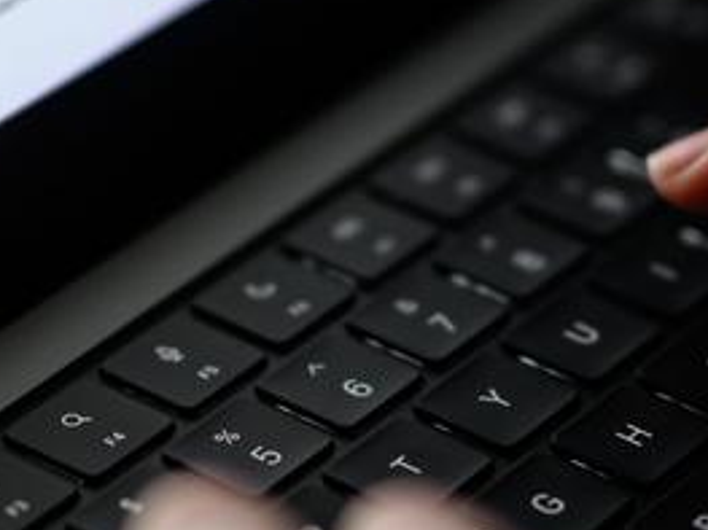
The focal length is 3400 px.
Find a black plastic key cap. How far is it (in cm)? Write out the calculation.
Position in the image: (90, 429)
Edge pixels: (6, 437), (170, 423)
Apparent size = sqrt((170 - 6)^2 + (437 - 423)^2) = 165 px
Actual size: about 1.9 cm
Distance from the camera = focal length * actual size / apparent size = 3400 * 1.9 / 165 = 39.2 cm
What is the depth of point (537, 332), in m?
0.412
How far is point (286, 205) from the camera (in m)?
0.435
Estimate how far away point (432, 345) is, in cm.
40.8
